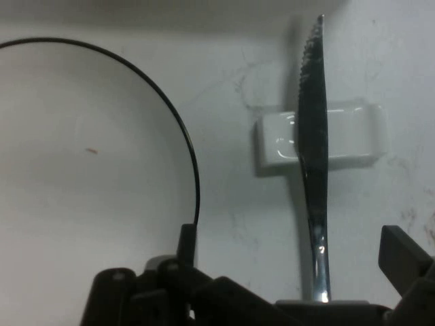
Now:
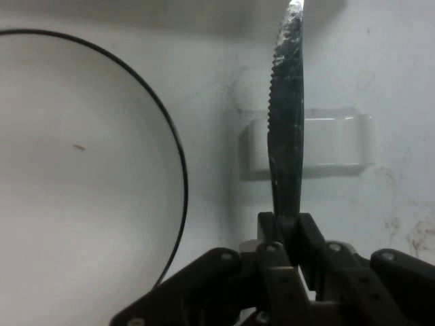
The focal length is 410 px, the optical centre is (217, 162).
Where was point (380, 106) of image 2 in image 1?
[390, 95]
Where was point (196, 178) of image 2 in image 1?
[208, 176]
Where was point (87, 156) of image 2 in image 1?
[99, 159]
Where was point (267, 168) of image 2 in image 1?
[279, 163]
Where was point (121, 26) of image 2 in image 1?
[127, 29]
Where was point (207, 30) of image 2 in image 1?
[213, 29]
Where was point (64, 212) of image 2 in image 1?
[80, 216]
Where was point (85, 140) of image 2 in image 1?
[97, 143]
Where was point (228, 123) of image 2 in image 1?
[237, 120]
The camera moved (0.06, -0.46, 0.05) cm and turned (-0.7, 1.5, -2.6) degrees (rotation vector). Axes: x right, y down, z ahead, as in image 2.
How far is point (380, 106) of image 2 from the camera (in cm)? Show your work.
In image 1: (390, 95)
Lens distortion: small
Corrected for the turn = (390, 95) rotated by (0.7, -1.5, 2.6) degrees = (381, 98)
Disparity in y = 98 - 106 = -8 px, too small to triangulate
Depth ≈ 25.0 cm
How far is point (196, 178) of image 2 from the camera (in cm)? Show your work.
In image 1: (208, 176)
Lens distortion: small
Corrected for the turn = (208, 176) rotated by (0.7, -1.5, 2.6) degrees = (197, 170)
Disparity in y = 170 - 178 = -8 px, too small to triangulate
Depth ≈ 24.4 cm
